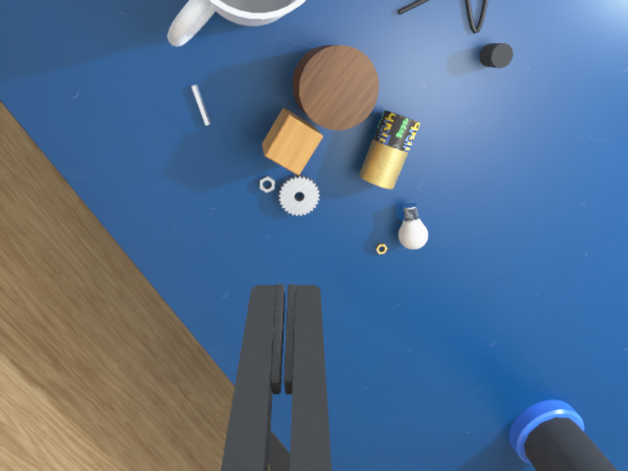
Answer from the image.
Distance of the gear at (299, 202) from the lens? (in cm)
Looks like 42.2 cm.

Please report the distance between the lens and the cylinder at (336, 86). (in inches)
Around 13.9 in.

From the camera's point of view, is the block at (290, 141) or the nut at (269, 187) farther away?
The nut, by depth.

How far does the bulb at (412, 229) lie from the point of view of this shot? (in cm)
It's 43.6 cm away.

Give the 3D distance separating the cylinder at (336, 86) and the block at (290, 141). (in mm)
Looks like 54 mm.

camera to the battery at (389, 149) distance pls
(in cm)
The camera is 39.4 cm from the battery at (389, 149).

